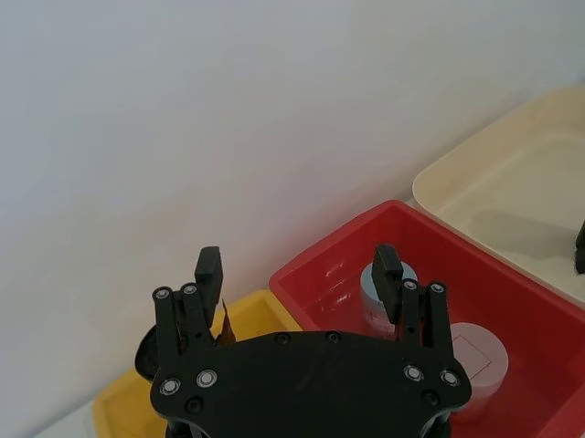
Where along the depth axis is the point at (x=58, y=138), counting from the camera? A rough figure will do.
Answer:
about 24 cm
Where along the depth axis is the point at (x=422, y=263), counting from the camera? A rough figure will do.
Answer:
about 40 cm
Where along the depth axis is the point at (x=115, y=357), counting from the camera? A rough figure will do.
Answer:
about 35 cm
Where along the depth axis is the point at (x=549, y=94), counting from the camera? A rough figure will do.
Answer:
about 51 cm
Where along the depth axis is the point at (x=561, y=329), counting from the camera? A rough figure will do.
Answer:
about 29 cm
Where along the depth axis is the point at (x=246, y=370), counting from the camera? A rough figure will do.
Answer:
about 11 cm
